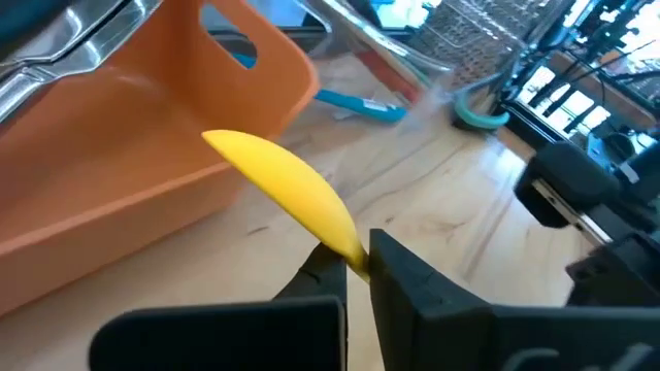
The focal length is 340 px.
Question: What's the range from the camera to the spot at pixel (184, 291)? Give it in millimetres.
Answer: 133 millimetres

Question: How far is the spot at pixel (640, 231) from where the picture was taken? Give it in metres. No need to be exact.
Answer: 0.16 metres

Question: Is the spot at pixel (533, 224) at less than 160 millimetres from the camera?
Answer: no

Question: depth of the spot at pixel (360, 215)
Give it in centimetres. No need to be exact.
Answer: 21 centimetres

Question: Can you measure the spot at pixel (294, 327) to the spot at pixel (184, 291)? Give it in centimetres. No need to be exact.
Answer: 12 centimetres

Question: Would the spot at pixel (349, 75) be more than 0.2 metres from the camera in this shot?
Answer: yes

